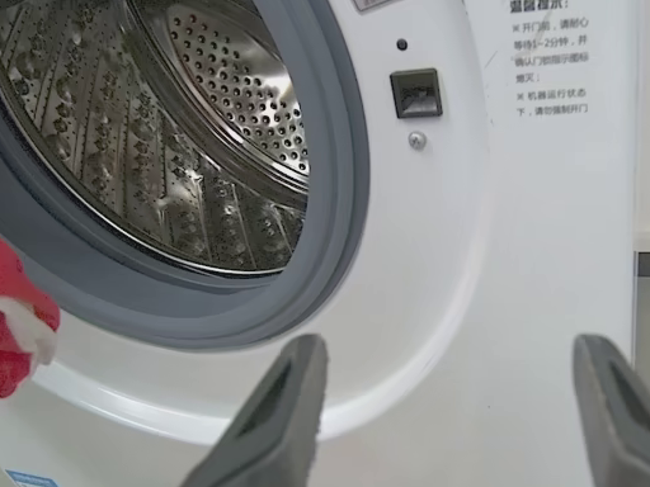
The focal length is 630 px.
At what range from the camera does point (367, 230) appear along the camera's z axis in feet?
1.170

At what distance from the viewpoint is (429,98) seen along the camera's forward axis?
0.986 ft

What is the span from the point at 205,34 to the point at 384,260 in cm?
49.3

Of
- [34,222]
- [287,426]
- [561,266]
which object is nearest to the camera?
[287,426]

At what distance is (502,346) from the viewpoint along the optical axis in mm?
332

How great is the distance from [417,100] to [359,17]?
0.144ft

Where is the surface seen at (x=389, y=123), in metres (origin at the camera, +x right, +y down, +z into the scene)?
(0.032, -0.059, 0.318)

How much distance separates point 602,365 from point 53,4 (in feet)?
2.077

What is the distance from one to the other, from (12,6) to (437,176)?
0.402 metres

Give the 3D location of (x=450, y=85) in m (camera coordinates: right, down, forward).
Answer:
(0.057, -0.073, 0.291)

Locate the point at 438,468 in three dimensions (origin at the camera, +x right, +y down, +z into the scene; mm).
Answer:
(75, 153, 409)

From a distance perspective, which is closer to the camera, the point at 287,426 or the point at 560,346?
the point at 287,426

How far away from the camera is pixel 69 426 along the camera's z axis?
569mm

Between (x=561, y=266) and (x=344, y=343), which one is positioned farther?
(x=344, y=343)

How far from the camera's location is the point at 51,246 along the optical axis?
20.40 inches

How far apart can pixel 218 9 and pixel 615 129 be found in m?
0.573

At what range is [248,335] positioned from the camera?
17.23 inches

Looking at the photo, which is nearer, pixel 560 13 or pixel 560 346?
pixel 560 13

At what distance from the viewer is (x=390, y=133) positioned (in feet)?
1.051

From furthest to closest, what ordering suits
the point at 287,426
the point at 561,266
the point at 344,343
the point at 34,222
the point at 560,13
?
the point at 34,222
the point at 344,343
the point at 561,266
the point at 560,13
the point at 287,426

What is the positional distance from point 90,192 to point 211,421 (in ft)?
0.742

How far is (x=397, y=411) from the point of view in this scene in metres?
0.392

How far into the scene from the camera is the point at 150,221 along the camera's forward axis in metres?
0.599
